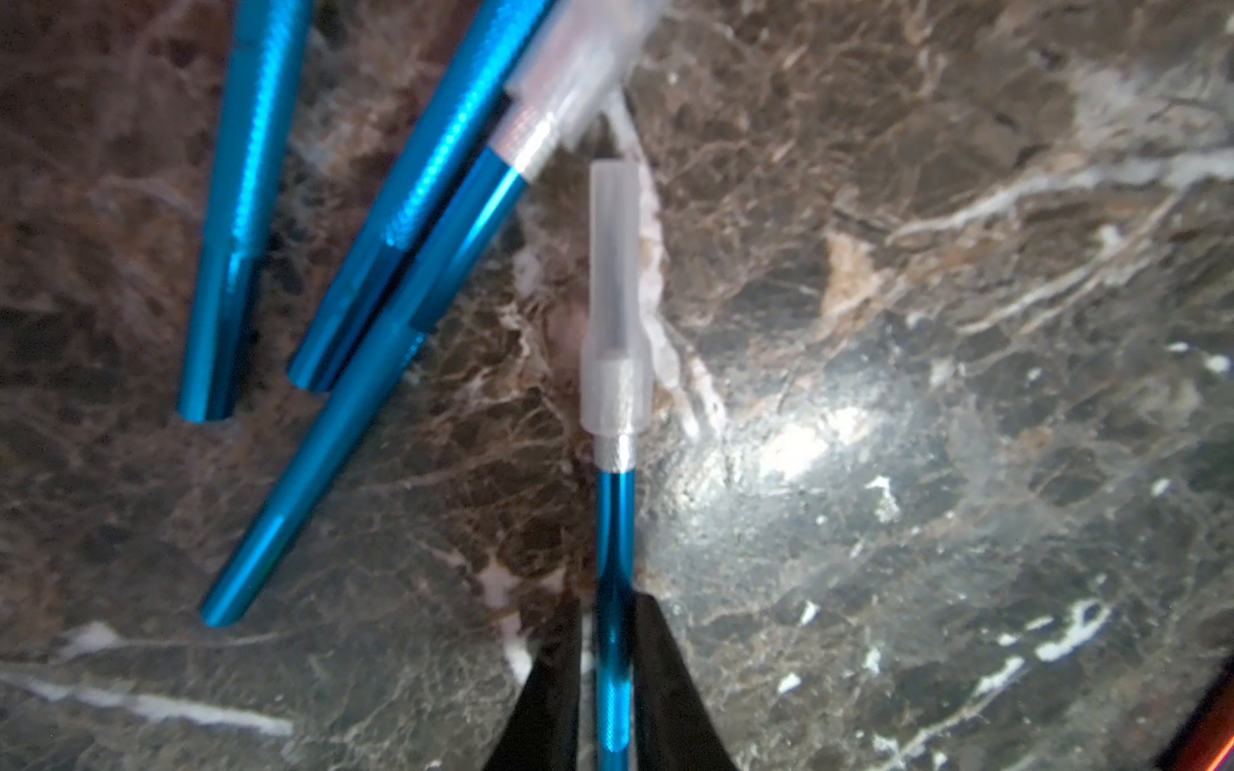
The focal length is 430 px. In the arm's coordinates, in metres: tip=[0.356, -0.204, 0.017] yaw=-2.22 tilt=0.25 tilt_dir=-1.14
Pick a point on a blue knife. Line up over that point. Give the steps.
Blue knife: at (615, 532)
Where the gripper would land: (606, 618)
Error right in the picture ≈ 0.002 m
Error up in the picture ≈ 0.023 m
Picture right, in the arm's axes = (cos(yaw), sin(yaw)) = (cos(-2.22), sin(-2.22)) = (-0.605, -0.797)
Picture up, in the arm's axes = (-sin(yaw), cos(yaw)) = (0.797, -0.605)
Move = error right × picture right + error up × picture up = 0.002 × (-0.605, -0.797) + 0.023 × (0.797, -0.605) = (0.017, -0.016) m
Goal = tip + move = (0.356, -0.204) + (0.017, -0.016) = (0.373, -0.220) m
Distance to move = √(0.017² + (-0.016)²) = 0.023 m
Lined up to begin with (within 0.02 m)? 0.023 ≥ 0.02, so no
